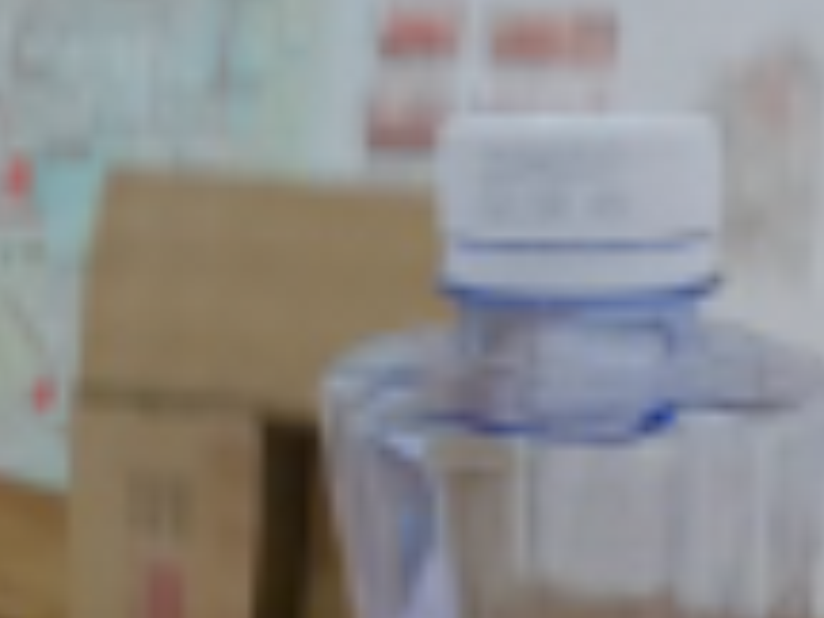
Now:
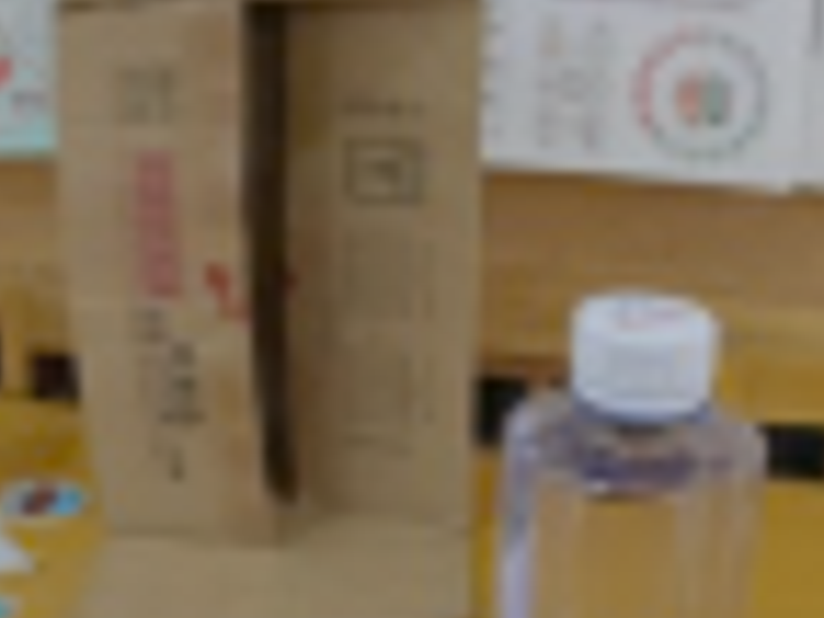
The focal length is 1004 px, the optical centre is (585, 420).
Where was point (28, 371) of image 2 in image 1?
out of view
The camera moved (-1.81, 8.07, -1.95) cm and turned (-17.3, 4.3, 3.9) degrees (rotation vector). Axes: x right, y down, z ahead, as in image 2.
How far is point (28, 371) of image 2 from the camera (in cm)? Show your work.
Match in image 1: out of view, so can't triangulate
Depth ≈ 70.7 cm
